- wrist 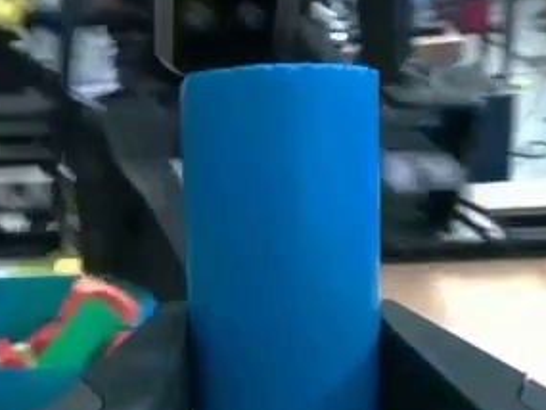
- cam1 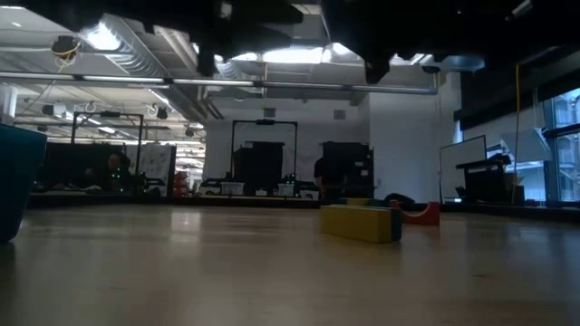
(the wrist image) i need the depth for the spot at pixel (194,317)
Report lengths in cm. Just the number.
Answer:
8.9
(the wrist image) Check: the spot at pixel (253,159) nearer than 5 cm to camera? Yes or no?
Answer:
No
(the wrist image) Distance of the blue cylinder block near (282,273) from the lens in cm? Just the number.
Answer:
8.2
